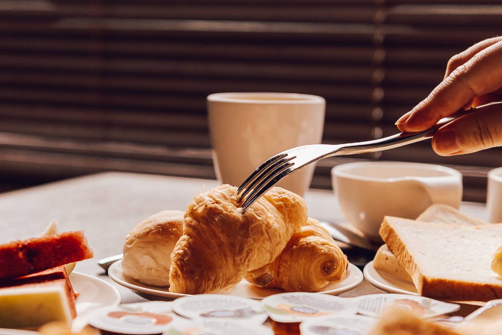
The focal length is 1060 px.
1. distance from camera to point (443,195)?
72.4 cm
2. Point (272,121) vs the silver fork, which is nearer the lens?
The silver fork
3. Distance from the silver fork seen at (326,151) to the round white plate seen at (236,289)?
10.2 cm
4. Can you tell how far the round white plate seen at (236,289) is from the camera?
60.2 cm
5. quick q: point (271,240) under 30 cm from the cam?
No
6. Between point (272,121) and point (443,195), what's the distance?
13.3 cm
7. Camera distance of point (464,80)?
63.8 cm
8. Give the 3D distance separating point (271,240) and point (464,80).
16.6 cm
